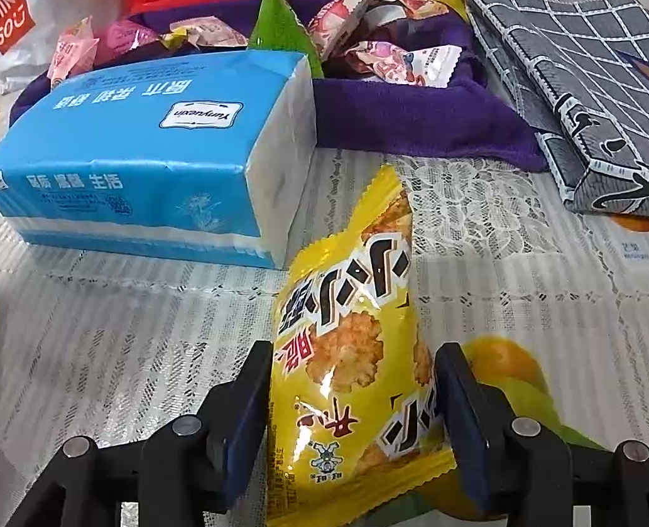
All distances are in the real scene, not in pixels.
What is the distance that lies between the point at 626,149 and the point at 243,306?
18.3cm

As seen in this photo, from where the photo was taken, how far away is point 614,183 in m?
0.132

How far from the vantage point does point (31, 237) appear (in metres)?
0.159

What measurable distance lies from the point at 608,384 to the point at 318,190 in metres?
0.147

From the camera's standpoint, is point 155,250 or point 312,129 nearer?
point 155,250

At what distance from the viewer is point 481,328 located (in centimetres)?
12.7

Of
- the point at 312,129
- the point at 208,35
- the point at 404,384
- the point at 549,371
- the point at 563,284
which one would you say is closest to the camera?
the point at 404,384

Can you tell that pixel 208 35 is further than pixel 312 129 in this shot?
Yes

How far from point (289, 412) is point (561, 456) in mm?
59

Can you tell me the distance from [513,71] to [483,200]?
108 mm

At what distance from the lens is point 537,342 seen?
0.397 ft

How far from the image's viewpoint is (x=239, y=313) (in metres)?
0.138

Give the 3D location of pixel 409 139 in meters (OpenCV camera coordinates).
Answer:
(0.042, -0.062, 0.183)

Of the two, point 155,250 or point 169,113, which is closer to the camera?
point 169,113

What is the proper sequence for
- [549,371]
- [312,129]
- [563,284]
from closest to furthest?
[549,371] → [563,284] → [312,129]

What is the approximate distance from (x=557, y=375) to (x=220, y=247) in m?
0.128

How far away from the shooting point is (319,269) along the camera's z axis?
0.095m

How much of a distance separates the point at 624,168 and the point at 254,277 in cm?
16.5

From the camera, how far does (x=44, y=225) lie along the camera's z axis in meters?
0.147

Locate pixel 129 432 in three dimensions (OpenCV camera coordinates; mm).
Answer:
(-66, 56, 109)

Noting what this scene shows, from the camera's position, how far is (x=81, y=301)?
0.144 m

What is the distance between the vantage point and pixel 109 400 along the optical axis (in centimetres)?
11.7

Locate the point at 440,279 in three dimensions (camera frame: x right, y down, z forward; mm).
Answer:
(43, 6, 142)
